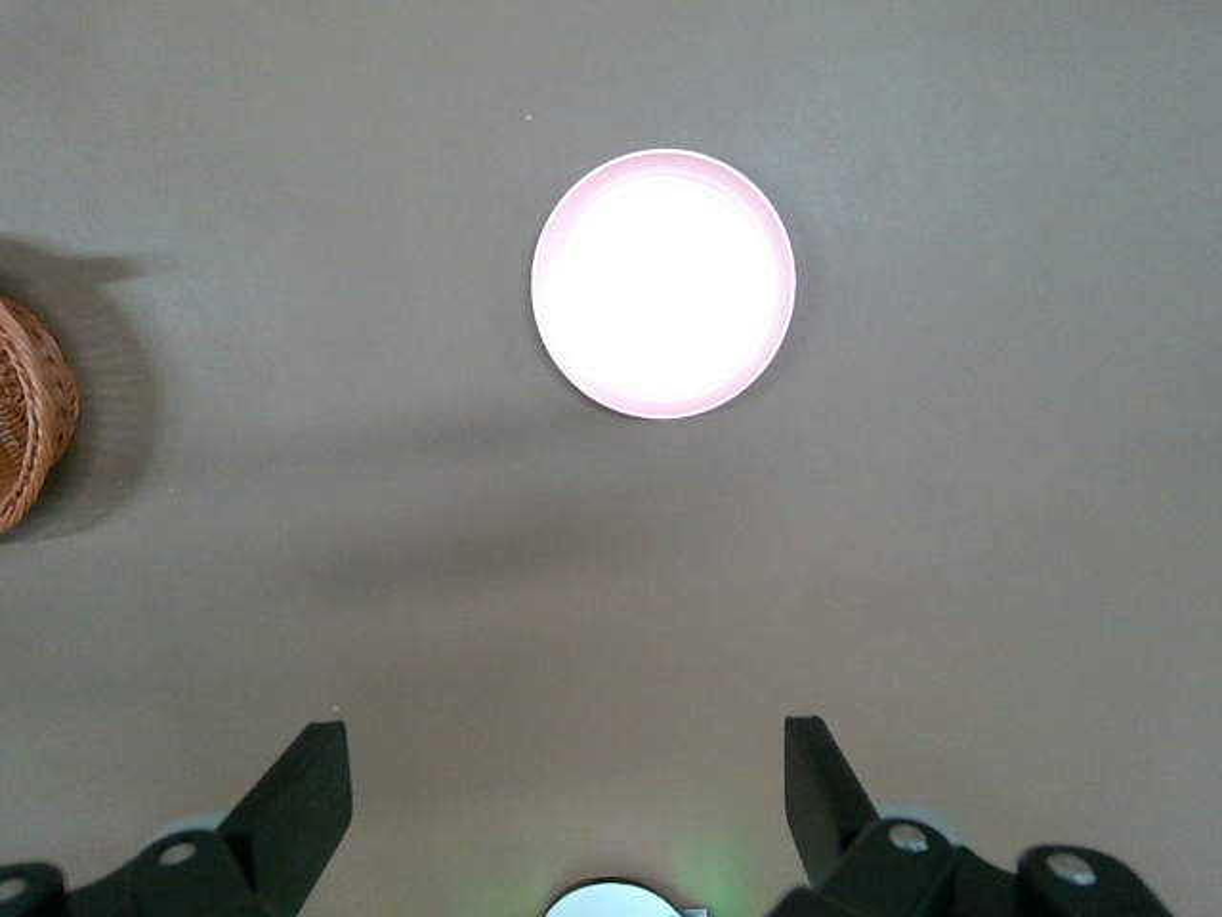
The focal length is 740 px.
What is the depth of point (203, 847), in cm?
10.5
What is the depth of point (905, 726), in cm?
64.7
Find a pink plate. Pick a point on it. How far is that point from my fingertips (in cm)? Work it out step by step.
Where the fingertips would meet: at (566, 730), depth ≈ 16.4 cm
Pink plate: at (661, 285), depth ≈ 56.0 cm
Forward = object depth − fingertip depth = 56.0 − 16.4 = 39.6 cm
Right of the fingertips ≈ 4.6 cm
Down from the fingertips ≈ -19.3 cm
Total distance = √(forward² + right² + down²) = √(39.6² + 4.6² + (-19.3)²) = 44.3 cm
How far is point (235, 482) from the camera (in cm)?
61.6
